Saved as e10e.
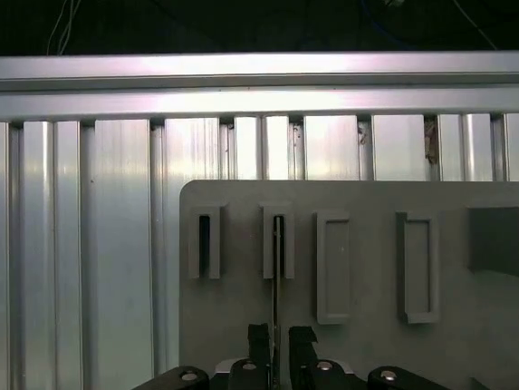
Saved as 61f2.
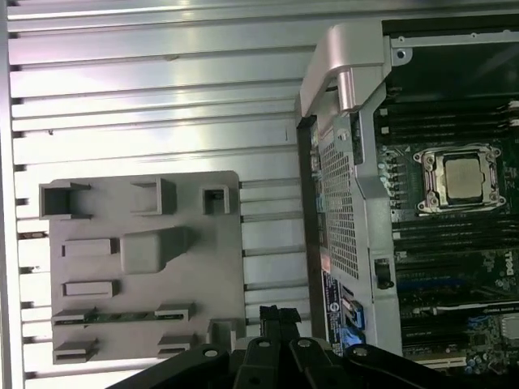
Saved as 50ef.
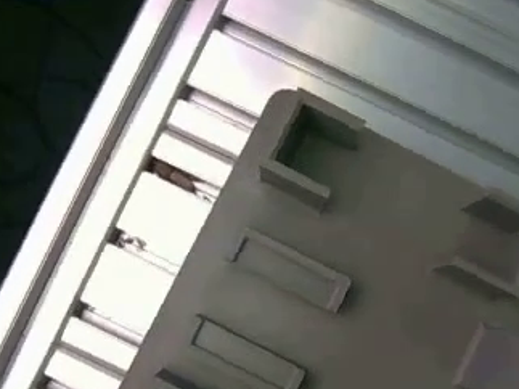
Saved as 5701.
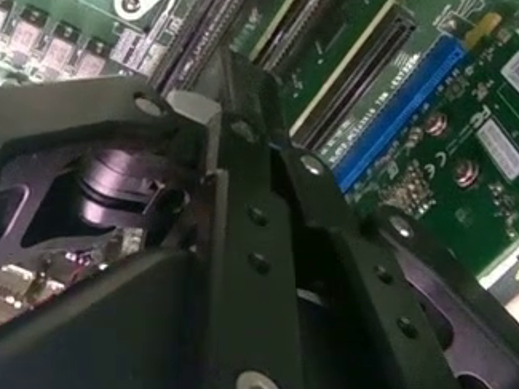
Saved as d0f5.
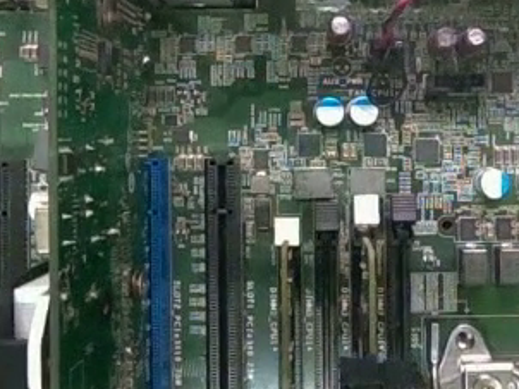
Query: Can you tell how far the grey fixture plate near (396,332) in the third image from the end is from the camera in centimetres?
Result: 29.9 cm
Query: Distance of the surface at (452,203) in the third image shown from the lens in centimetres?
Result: 30.8 cm
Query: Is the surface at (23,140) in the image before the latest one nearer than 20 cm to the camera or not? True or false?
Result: True
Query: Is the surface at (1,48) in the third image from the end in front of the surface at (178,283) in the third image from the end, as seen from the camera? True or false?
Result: False
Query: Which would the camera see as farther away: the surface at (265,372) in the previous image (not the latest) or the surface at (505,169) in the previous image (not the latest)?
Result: The surface at (505,169) in the previous image (not the latest)
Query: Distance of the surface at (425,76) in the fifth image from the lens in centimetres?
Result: 18.9 cm
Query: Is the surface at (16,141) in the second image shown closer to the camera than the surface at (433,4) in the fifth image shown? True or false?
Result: False
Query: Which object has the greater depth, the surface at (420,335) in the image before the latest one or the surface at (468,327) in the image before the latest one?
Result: The surface at (468,327) in the image before the latest one
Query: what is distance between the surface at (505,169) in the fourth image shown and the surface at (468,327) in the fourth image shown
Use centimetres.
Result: 5.1 cm
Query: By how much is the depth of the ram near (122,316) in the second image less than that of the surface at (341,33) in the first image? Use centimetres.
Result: 71.3 cm
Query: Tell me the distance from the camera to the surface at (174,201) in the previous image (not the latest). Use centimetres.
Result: 12.0 cm
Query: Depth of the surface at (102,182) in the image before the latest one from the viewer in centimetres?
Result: 11.2 cm
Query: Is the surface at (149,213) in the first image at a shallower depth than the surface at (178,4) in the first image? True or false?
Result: True
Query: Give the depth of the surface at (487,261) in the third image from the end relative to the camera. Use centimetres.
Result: 30.1 cm
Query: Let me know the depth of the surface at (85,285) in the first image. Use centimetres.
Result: 20.0 cm
